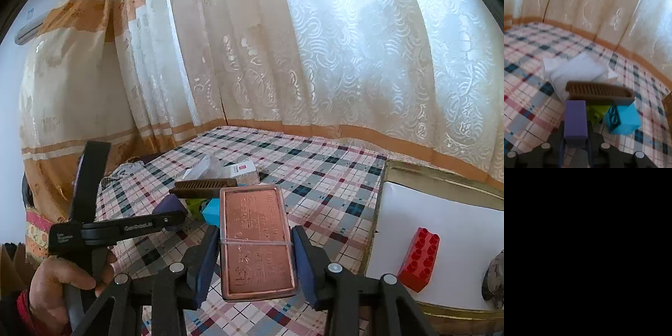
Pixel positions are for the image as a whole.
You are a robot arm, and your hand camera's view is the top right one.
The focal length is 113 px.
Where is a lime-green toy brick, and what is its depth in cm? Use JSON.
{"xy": [595, 112], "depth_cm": 12.9}
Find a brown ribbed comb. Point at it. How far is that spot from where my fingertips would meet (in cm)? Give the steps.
Where the fingertips would meet: pixel (575, 125), depth ~ 13.1 cm
Brown ribbed comb: pixel (597, 92), depth ~ 12.7 cm
Ahead = object depth - fingertip depth = 12.7 - 13.1 = -0.4 cm
Right of the fingertips ~ 2.5 cm
Down from the fingertips ~ -3.9 cm
Distance = sqrt(ahead**2 + right**2 + down**2) = sqrt((-0.4)**2 + 2.5**2 + (-3.9)**2) = 4.6 cm
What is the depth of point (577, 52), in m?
0.279
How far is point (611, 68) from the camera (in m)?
0.282
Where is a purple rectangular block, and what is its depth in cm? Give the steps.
Position in the image: (575, 122)
Edge pixels: (564, 124), (587, 124)
Size in the image = 587 - 564 = 23 px
Physical size ~ 2.0 cm
Distance = focal length * physical size / size in the image = 113 * 2.0 / 23 = 9.8 cm
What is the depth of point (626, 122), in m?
0.131
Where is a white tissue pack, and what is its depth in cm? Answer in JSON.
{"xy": [579, 69], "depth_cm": 15.2}
